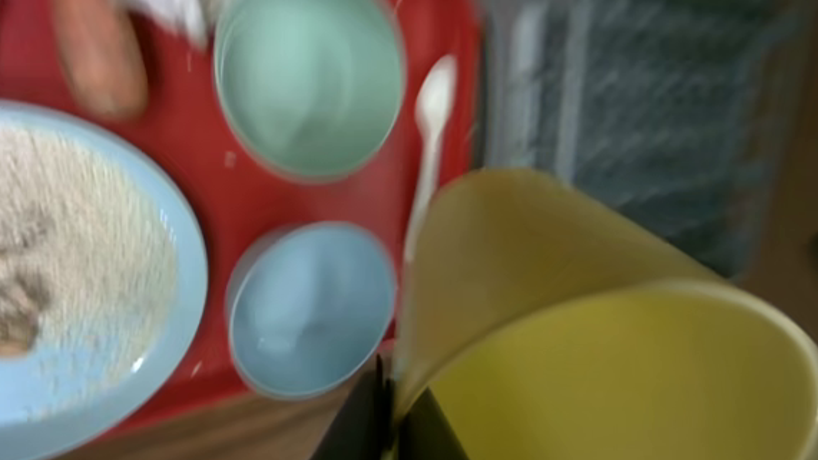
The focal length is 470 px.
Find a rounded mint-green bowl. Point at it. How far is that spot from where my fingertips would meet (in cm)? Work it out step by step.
Where the fingertips would meet: at (390, 391), depth ≈ 9.5 cm
Rounded mint-green bowl: at (310, 70), depth ≈ 28.3 cm
Forward = object depth - fingertip depth = 28.3 - 9.5 = 18.8 cm
Right of the fingertips ≈ -5.1 cm
Down from the fingertips ≈ -12.9 cm
Distance = sqrt(forward^2 + right^2 + down^2) = sqrt(18.8^2 + (-5.1)^2 + (-12.9)^2) = 23.4 cm
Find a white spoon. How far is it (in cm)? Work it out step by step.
Location: (437, 90)
Edge pixels: (404, 256), (443, 58)
Size in pixels = sqrt((443 - 404)^2 + (256 - 58)^2) = 202 px
Physical size ≈ 15.4 cm
Depth = focal length * physical size / size in pixels = 470 * 15.4 / 202 = 35.8 cm
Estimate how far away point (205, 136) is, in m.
0.263
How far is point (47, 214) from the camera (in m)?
0.225
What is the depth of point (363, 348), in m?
0.311
